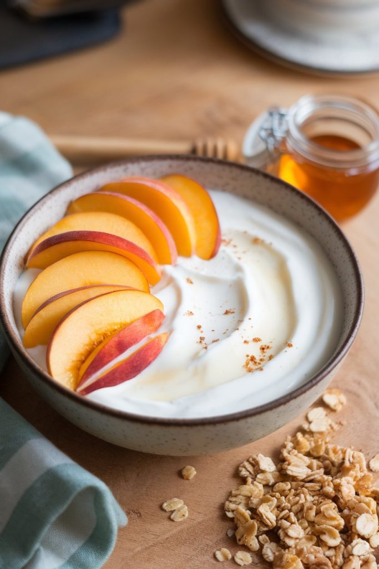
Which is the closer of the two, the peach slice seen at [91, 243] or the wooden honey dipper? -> peach slice
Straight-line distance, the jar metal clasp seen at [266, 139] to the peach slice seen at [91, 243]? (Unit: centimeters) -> 14.6
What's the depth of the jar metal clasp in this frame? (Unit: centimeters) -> 55.7
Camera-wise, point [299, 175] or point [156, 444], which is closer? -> point [156, 444]
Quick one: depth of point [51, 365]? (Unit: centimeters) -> 42.1
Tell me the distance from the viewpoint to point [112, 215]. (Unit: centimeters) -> 47.7
